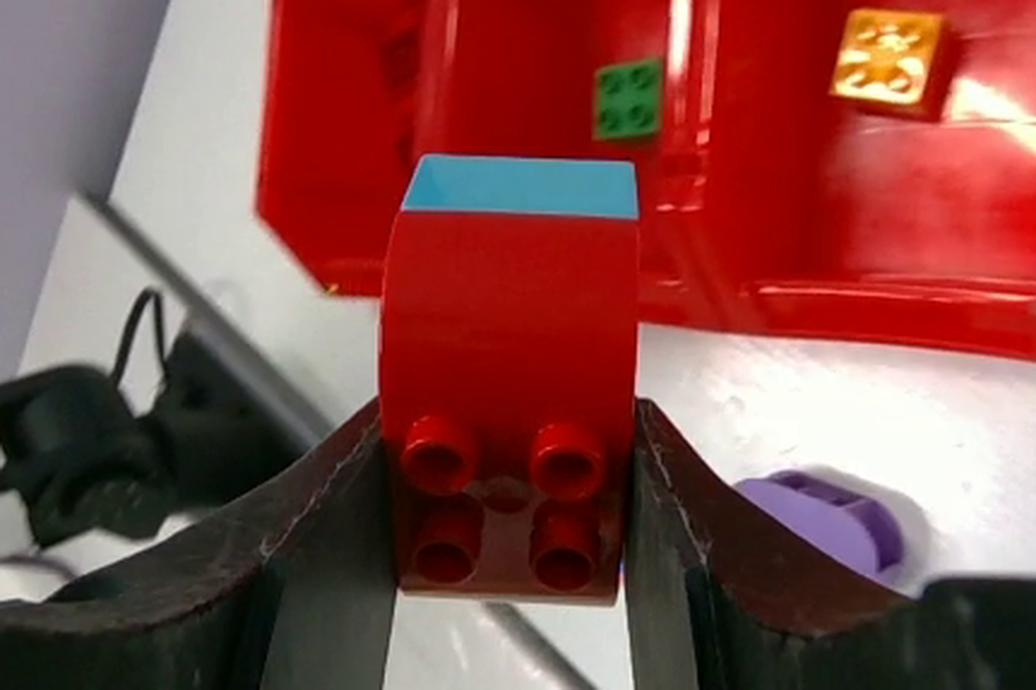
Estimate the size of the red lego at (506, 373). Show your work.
Real size ≈ 6.3 cm
Endpoints: (498, 598), (515, 161)
Size in pixels = √((515 - 498)² + (598 - 161)²) = 437 px
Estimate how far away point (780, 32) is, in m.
0.339
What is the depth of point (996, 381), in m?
0.327
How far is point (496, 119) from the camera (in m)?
0.406
